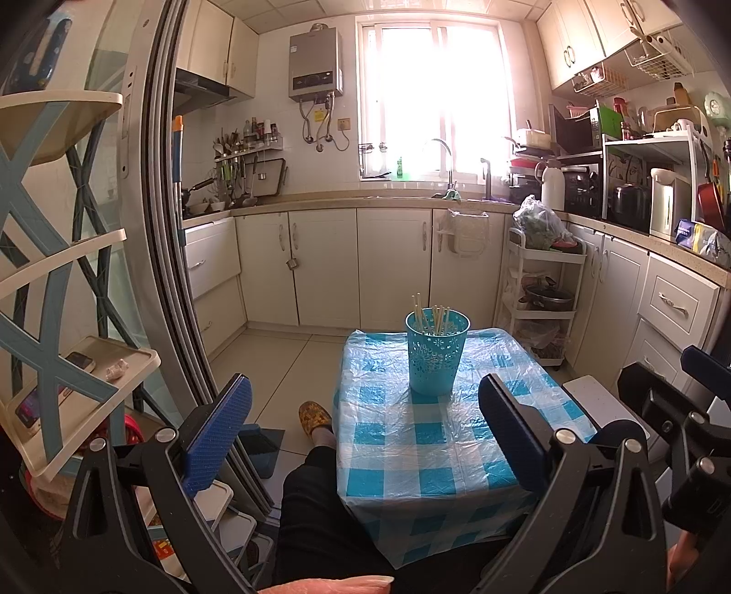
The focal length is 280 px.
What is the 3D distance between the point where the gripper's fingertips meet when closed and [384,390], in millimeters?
486

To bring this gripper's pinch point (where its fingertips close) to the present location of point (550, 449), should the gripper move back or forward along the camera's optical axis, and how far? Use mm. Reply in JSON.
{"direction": "back", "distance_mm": 71}

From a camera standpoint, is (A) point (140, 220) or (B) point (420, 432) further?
(B) point (420, 432)

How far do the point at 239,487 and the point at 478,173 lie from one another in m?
2.054

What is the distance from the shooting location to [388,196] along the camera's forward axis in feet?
5.758

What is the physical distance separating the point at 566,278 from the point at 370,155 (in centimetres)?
144.6

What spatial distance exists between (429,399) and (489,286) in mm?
980

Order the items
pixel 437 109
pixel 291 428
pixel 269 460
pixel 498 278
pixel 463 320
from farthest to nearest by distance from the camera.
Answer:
pixel 437 109
pixel 498 278
pixel 291 428
pixel 269 460
pixel 463 320

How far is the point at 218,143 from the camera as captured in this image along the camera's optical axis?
5.335 feet

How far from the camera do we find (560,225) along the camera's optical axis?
0.958 m

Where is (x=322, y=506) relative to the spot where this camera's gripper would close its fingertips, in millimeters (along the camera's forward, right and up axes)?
(209, -62, -285)

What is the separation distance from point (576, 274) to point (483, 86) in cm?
143.9

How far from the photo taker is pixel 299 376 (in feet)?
4.240

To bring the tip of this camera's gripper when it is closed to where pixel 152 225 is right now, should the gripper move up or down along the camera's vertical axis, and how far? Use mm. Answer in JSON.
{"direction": "up", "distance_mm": 143}

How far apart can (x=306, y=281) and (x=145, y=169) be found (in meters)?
1.229

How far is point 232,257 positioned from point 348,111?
1.218m

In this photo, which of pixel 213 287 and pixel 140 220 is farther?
pixel 213 287

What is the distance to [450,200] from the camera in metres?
1.231

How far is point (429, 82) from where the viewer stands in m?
1.501

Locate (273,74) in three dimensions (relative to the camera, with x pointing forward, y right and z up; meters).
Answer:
(1.521, -0.664, 1.645)

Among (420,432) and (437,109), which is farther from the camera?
(437,109)

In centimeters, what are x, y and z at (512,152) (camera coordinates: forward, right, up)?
(141.6, 93.5, 90.3)

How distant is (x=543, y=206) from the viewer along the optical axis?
3.112ft

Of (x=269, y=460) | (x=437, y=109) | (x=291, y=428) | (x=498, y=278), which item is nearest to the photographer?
(x=269, y=460)

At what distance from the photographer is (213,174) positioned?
172.6 cm

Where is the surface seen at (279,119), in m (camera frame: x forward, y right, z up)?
(1.652, -0.592, 1.258)

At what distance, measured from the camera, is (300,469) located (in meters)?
0.438
